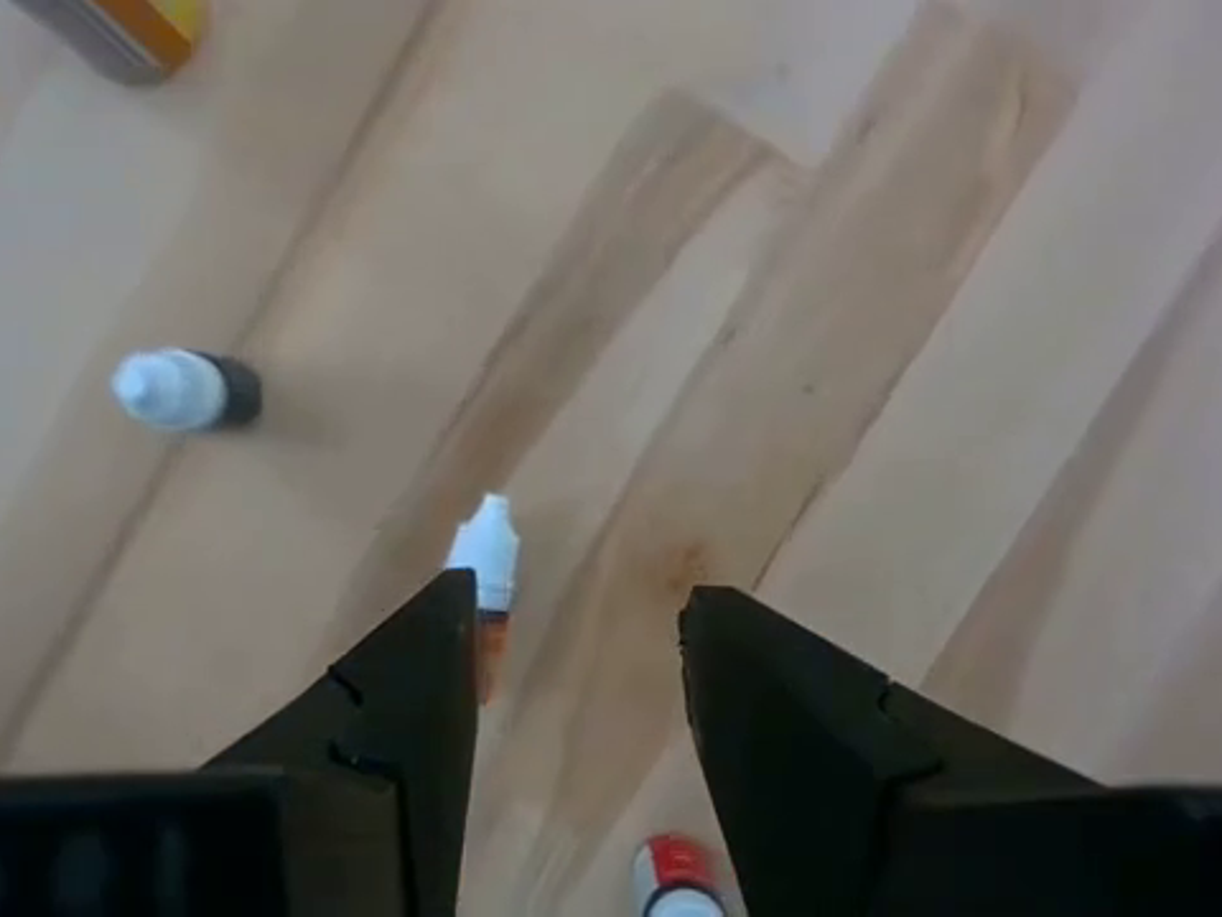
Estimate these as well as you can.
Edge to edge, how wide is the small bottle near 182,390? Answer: 0.7 in.
